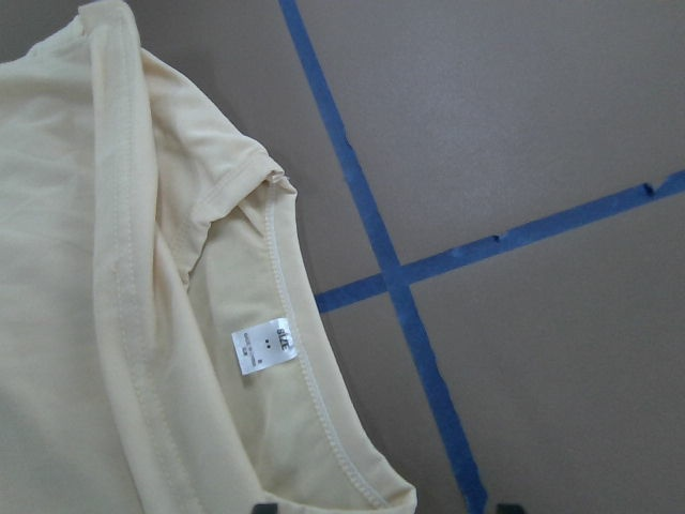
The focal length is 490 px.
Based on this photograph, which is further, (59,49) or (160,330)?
(59,49)

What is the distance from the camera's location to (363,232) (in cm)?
24.5

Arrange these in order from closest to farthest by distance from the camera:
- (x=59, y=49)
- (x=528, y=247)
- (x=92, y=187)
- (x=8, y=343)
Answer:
(x=528, y=247), (x=8, y=343), (x=92, y=187), (x=59, y=49)

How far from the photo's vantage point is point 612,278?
0.714 feet

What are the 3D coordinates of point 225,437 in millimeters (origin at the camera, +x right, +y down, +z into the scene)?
(-49, 75, 205)

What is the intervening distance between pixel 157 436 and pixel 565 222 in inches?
8.22

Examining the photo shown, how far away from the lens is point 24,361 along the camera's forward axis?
0.805 feet

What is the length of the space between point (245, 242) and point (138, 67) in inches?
4.75

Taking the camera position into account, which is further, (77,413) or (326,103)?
(326,103)

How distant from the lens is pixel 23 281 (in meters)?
0.261

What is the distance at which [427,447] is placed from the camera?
0.667ft

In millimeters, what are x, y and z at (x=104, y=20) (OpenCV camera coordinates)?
(-142, -139, 293)

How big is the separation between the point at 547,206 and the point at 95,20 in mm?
280

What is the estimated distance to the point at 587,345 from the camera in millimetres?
208

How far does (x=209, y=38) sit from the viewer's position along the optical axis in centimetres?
31.3

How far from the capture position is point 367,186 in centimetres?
25.5

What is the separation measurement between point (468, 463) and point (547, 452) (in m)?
0.031

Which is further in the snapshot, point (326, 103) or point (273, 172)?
point (326, 103)

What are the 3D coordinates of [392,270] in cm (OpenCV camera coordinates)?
(2.3, 0.7, 23.5)

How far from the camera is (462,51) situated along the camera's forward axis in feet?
0.914

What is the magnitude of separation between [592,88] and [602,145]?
3.5 centimetres

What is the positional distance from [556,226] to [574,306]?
3.9 cm

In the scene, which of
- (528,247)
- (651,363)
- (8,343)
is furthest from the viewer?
(8,343)
